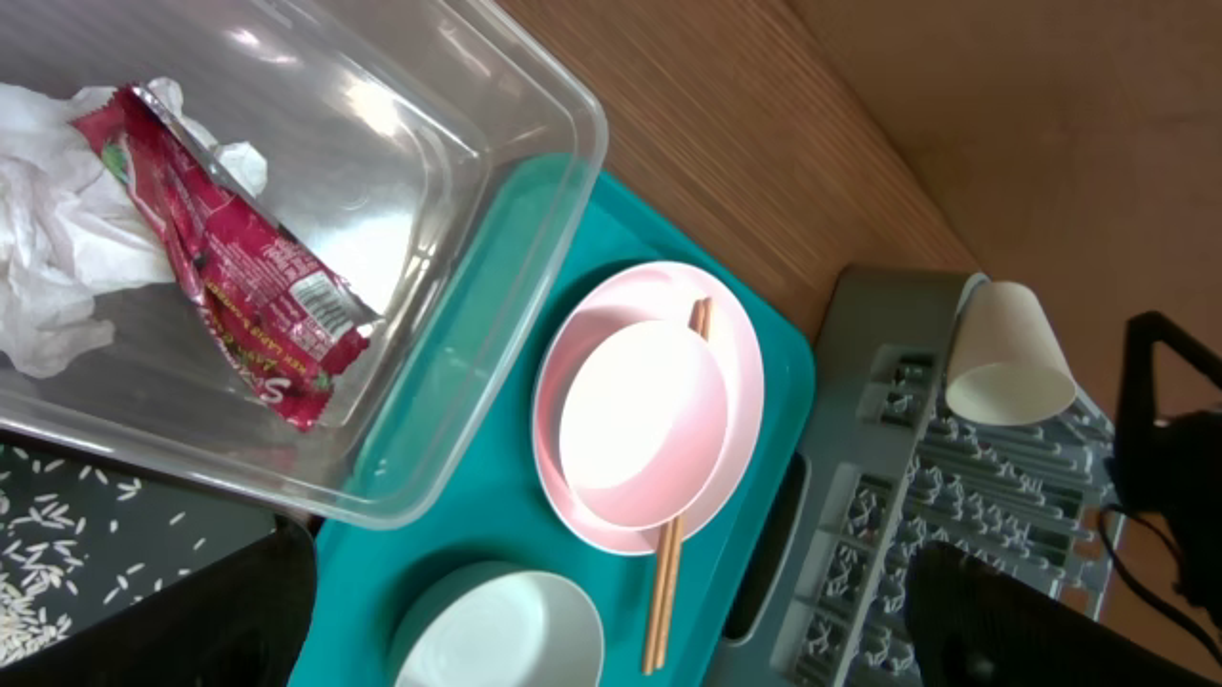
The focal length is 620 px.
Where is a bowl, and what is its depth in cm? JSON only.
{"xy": [646, 403], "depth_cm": 40.2}
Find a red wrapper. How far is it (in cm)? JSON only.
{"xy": [277, 304], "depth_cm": 26.4}
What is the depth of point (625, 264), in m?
0.391
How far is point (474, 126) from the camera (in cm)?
31.2
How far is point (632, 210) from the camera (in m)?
0.378
